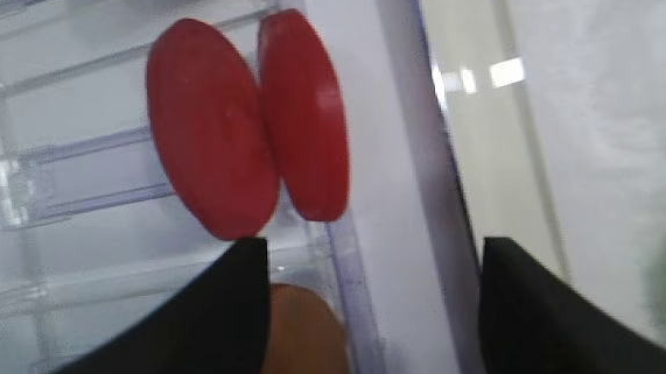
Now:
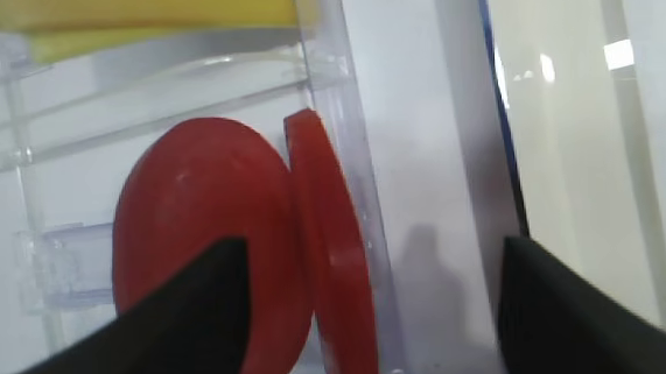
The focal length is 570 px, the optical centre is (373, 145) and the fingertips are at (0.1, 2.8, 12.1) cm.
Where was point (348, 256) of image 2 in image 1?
[330, 97]
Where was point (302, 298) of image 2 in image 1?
[272, 169]
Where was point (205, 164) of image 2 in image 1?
[202, 53]
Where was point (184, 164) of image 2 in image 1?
[190, 51]
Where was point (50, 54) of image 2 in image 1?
out of view
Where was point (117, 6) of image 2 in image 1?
out of view
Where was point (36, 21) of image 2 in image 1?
out of view
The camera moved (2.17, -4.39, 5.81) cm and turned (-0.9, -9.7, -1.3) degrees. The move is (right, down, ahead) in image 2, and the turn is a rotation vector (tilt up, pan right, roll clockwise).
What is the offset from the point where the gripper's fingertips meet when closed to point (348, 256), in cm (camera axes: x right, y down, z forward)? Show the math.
In image 1: (330, 97)
Lens distortion: small
Corrected for the turn = (330, 97) rotated by (0.9, 9.7, 1.3) degrees = (428, 88)
Disparity in y = 88 - 256 = -168 px
Pixels from centre = 88 - 145 = -57 px
Depth = (focal length * move down - pixels from centre * move ahead) / disparity = (570 * (-4.39) - (-57) * 5.81) / (-168) = (-2502.3 - (-331.17)) / (-168) = -2171.13 / (-168) = 12.9 cm
Right of the camera = (x - centre x) * depth / focal length = (348 - 373) * 12.9 / 570 = -0.6 cm
Down from the camera = (y - centre y) * depth / focal length = (256 - 145) * 12.9 / 570 = 2.5 cm
From the fingertips = (right, down, depth) - fingertips = (-0.6, 2.5, 12.9) - (0.1, 2.8, 12.1) = (-0.7, -0.3, 0.8) cm
Between the fingers? maybe
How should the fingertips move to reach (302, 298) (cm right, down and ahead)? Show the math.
In image 1: (272, 169)
Lens distortion: small
Corrected for the turn = (272, 169) rotated by (0.9, 9.7, 1.3) degrees = (369, 159)
Disparity in y = 159 - 298 = -139 px
Pixels from centre = 159 - 145 = 14 px
Depth = (focal length * move down - pixels from centre * move ahead) / disparity = (570 * (-4.39) - 14 * 5.81) / (-139) = (-2502.3 - 81.34) / (-139) = -2583.64 / (-139) = 18.6 cm
Right of the camera = (x - centre x) * depth / focal length = (302 - 373) * 18.6 / 570 = -2.3 cm
Down from the camera = (y - centre y) * depth / focal length = (298 - 145) * 18.6 / 570 = 5.0 cm
From the fingertips = (right, down, depth) - fingertips = (-2.3, 5.0, 18.6) - (0.1, 2.8, 12.1) = (-2.4, 2.2, 6.5) cm
Between the fingers? no
